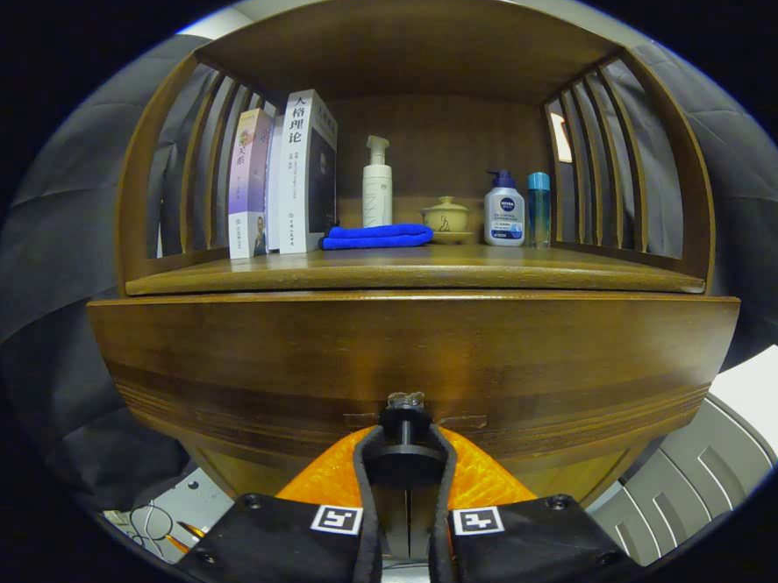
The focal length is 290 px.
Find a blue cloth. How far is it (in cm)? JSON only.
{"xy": [389, 236], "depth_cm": 33.3}
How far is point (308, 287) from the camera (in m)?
0.148
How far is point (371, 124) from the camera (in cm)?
40.6
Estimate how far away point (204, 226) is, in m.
0.281
